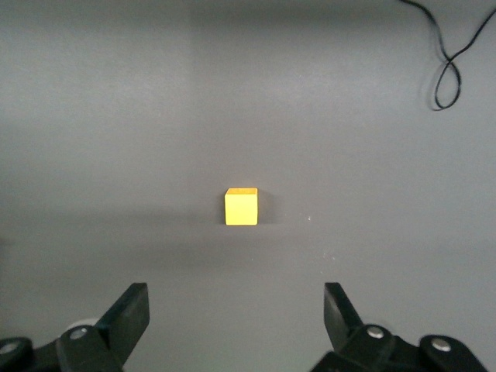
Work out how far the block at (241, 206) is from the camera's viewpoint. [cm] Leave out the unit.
47.2
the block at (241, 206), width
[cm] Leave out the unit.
5.5
